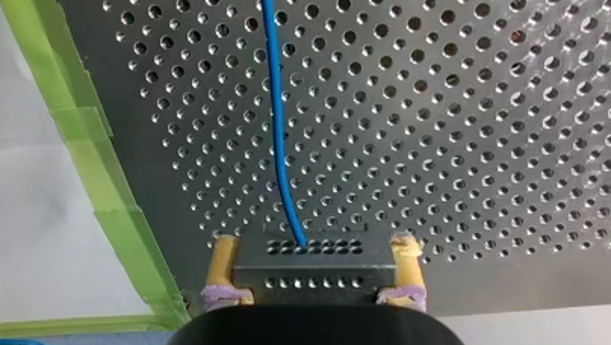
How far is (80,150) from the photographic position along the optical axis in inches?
14.19

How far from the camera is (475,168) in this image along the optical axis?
33.0 centimetres

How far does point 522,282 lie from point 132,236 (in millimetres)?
334

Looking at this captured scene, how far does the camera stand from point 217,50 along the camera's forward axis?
0.308 meters

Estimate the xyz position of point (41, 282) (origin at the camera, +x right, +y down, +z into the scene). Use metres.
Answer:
(-0.258, 0.107, 0.446)

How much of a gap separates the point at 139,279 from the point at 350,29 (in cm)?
29.8

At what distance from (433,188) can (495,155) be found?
49mm

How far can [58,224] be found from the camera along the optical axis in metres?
0.404

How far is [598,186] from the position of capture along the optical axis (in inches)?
12.68

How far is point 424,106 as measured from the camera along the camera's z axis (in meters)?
0.307

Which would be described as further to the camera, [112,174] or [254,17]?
[112,174]

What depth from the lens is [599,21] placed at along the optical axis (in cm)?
26.8

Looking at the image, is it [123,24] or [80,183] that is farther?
[80,183]

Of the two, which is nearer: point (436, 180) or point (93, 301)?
point (436, 180)

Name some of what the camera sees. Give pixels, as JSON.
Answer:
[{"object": "connector", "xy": [313, 265]}]

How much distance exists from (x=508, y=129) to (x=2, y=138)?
14.97 inches

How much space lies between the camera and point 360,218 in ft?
1.192

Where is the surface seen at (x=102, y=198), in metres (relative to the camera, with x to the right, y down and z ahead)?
(-0.169, 0.022, 0.382)
